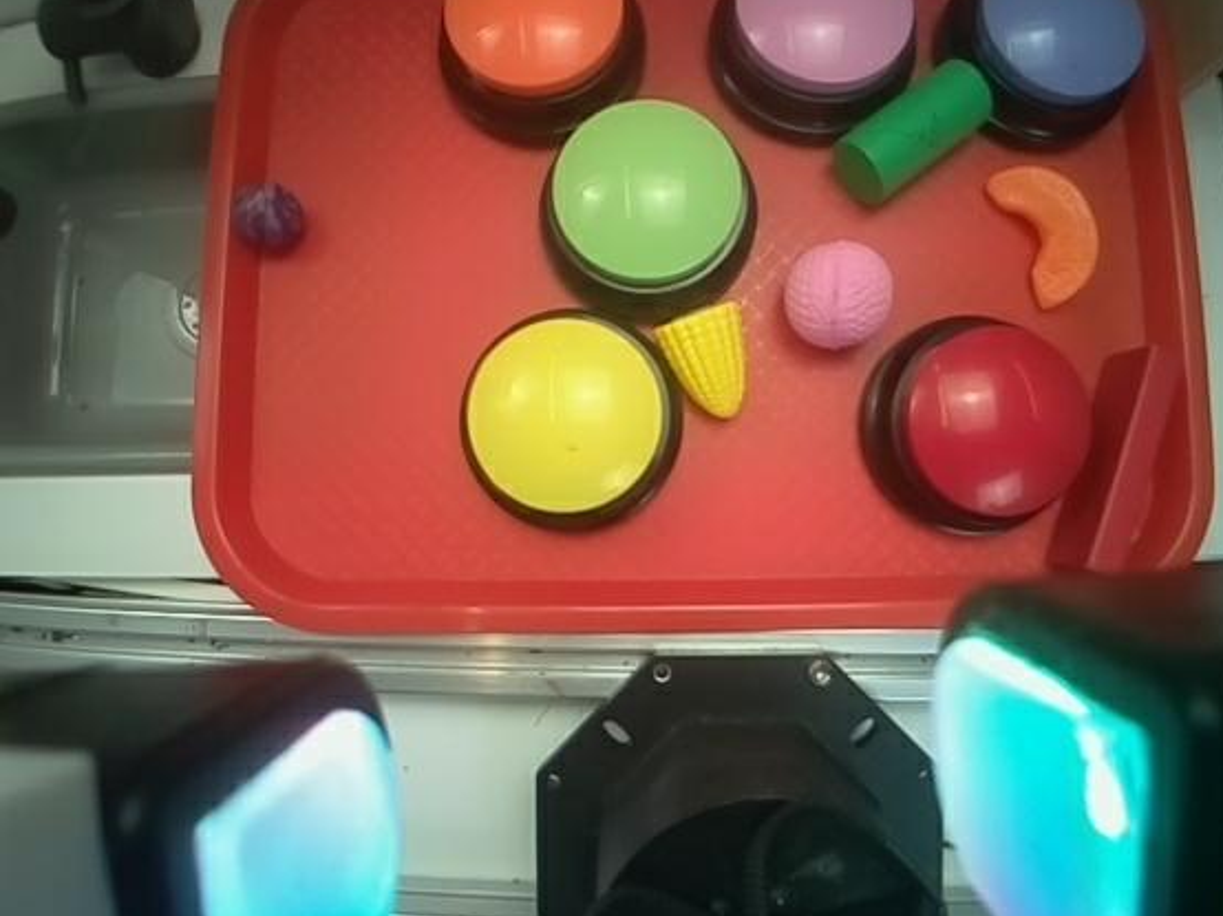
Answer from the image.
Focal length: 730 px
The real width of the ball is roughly 2.7 centimetres.
